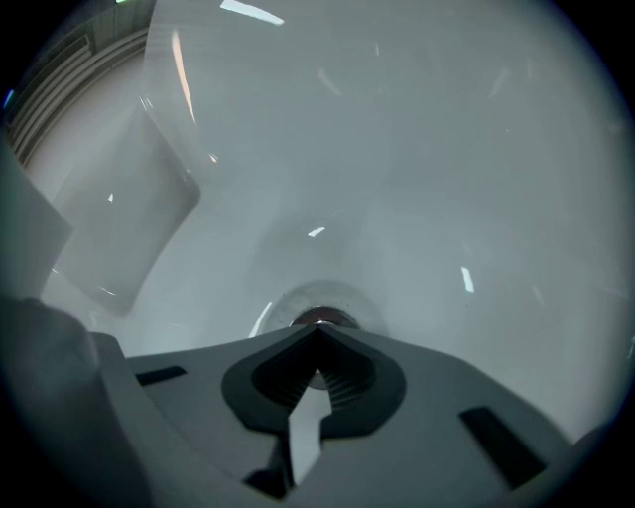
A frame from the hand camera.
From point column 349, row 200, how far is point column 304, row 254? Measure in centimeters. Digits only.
15.2
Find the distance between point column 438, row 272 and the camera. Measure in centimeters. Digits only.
28.4
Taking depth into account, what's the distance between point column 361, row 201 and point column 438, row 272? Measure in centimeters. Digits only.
23.4
